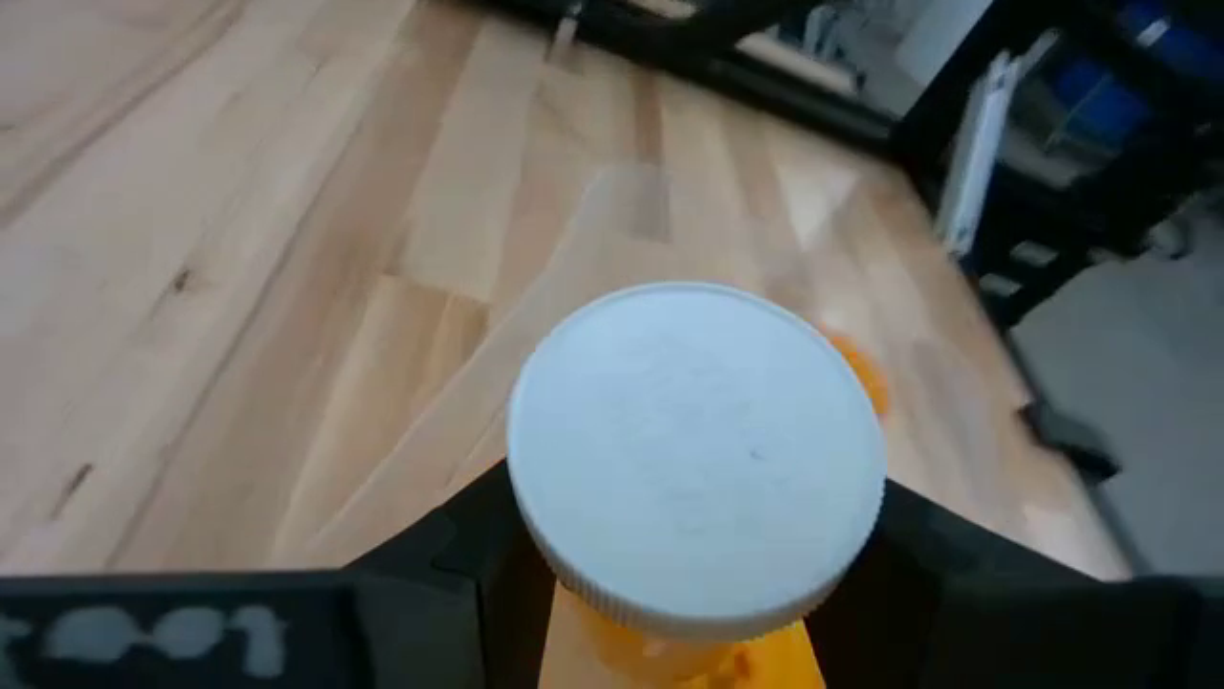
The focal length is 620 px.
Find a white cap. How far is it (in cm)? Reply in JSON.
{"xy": [699, 450], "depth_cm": 7.1}
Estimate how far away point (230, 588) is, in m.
0.035
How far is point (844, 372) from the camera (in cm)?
7.8
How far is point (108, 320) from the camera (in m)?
0.194
